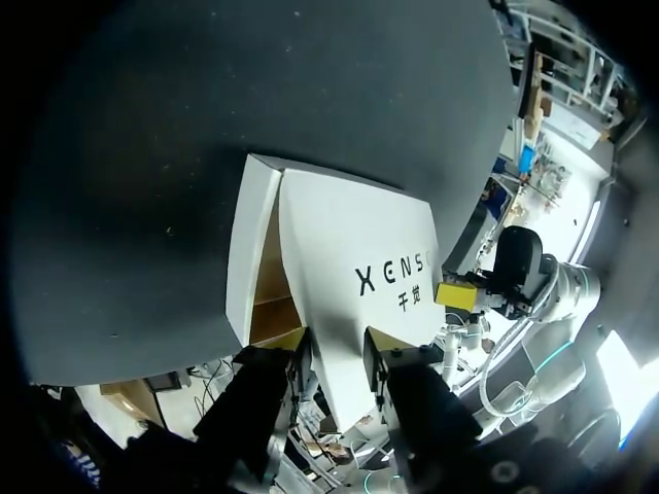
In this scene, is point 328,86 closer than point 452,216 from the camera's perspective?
Yes

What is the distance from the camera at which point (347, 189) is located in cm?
13.2

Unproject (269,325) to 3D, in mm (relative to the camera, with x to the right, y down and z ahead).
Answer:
(-62, 64, 179)

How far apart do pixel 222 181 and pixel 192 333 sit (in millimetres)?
140

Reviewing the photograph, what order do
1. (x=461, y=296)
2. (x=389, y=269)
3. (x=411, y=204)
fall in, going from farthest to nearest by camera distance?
(x=461, y=296), (x=411, y=204), (x=389, y=269)

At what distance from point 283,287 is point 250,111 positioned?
0.16m

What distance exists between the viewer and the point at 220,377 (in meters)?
0.80

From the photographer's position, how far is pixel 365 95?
0.447 feet

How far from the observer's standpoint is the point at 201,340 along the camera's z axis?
0.548 ft

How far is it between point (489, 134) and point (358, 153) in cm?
42.8

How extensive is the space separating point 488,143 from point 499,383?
15.854 feet

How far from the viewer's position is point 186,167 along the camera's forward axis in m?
0.09

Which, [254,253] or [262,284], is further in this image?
[262,284]

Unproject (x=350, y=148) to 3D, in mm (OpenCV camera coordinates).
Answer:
(9, -86, 162)

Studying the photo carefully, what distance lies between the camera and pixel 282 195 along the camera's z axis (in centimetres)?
10.5

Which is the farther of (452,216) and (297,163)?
(452,216)

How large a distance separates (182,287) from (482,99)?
1.656ft

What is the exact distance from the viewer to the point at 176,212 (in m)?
0.10

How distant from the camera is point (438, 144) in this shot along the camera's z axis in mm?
241

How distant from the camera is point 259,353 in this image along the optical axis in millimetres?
84

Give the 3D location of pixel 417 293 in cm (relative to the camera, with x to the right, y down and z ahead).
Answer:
(8.0, 4.0, 21.0)

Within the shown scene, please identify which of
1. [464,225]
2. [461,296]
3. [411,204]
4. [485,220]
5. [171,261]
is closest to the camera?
[171,261]

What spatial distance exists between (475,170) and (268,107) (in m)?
0.47
